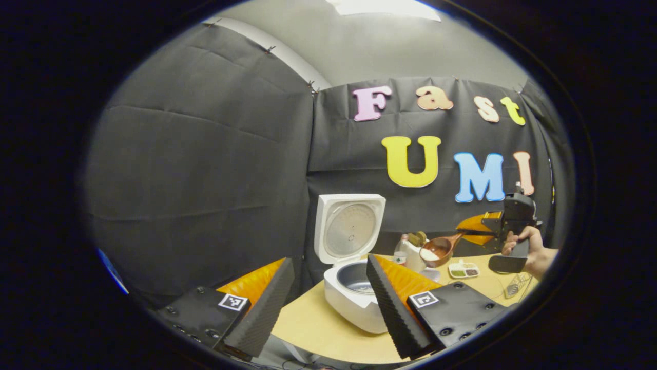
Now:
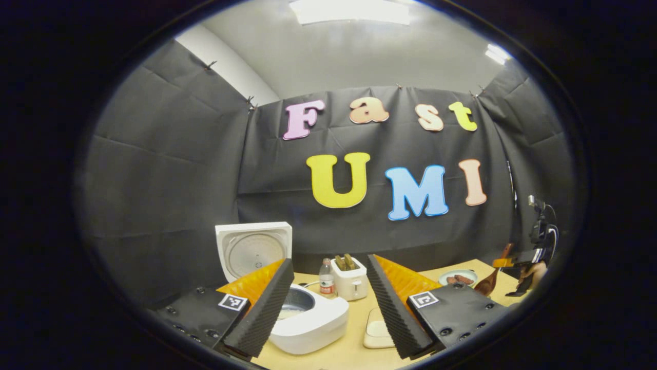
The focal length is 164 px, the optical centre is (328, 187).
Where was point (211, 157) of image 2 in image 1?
[283, 135]
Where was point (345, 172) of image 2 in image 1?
[419, 154]
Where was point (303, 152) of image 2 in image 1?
[376, 133]
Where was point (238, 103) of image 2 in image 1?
[301, 86]
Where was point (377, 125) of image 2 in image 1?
[443, 112]
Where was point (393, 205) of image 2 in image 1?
[460, 188]
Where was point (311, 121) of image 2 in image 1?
[380, 105]
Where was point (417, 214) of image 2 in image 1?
[479, 198]
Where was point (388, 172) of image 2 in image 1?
[456, 157]
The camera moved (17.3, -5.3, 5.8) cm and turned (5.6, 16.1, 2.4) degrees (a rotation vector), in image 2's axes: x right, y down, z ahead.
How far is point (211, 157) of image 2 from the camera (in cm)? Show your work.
Same point in image 1: (283, 135)
Lens distortion: too large to triangulate
Depth by eye: about 81.4 cm
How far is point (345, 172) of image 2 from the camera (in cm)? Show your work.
Same point in image 1: (419, 154)
Lens distortion: too large to triangulate
Depth by eye: about 92.0 cm
